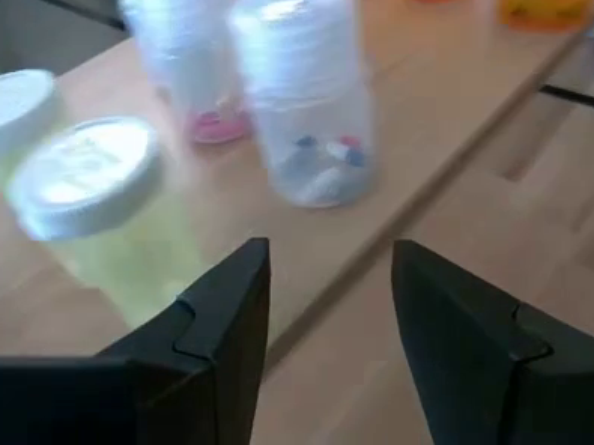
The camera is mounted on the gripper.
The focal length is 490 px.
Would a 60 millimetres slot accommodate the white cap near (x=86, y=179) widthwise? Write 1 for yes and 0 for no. 1
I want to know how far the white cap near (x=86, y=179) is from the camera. About 3.3 inches.
